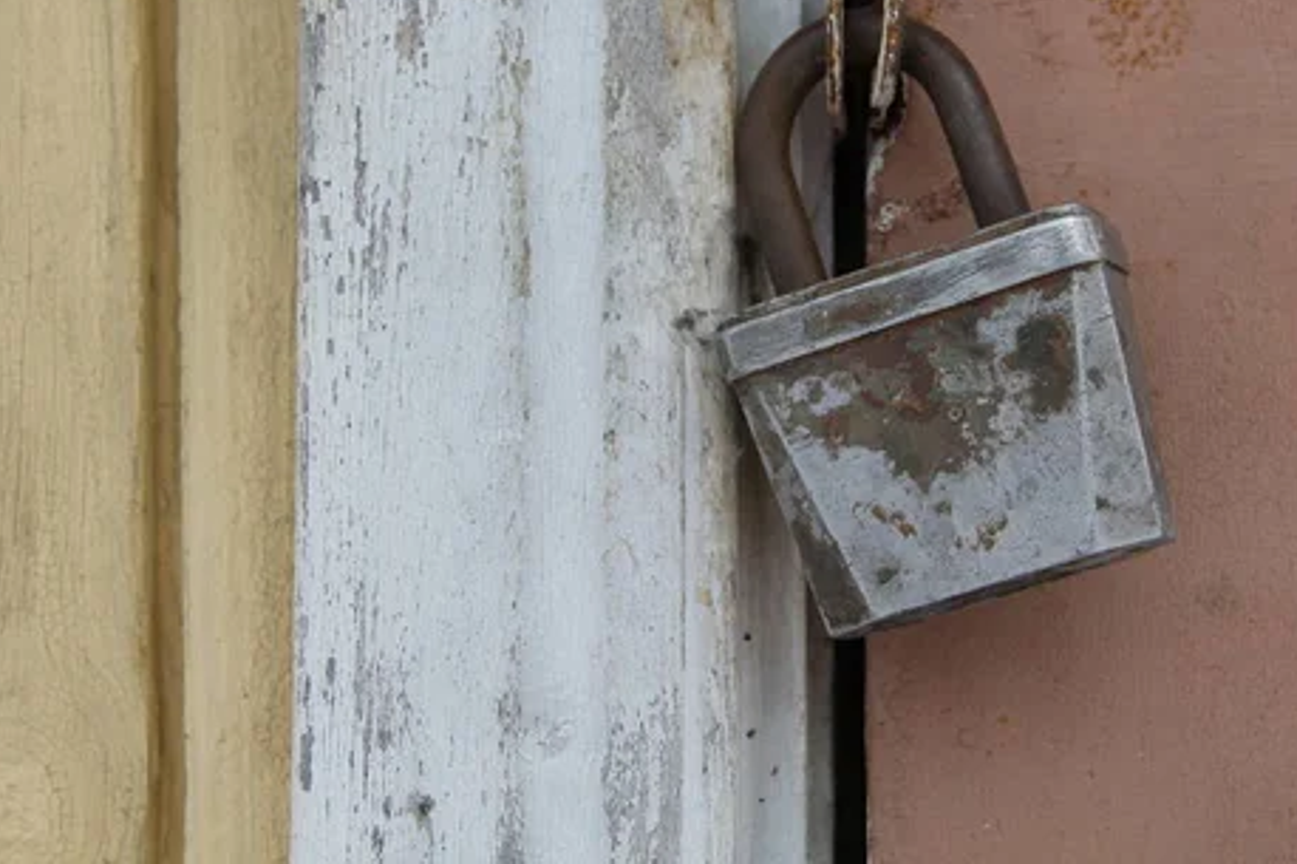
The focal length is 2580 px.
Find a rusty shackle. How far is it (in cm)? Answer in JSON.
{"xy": [783, 111], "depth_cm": 54.4}
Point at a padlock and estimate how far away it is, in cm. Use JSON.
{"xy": [941, 375], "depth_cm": 51.3}
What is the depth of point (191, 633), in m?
0.57
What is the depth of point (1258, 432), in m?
0.57
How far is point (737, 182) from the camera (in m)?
0.55
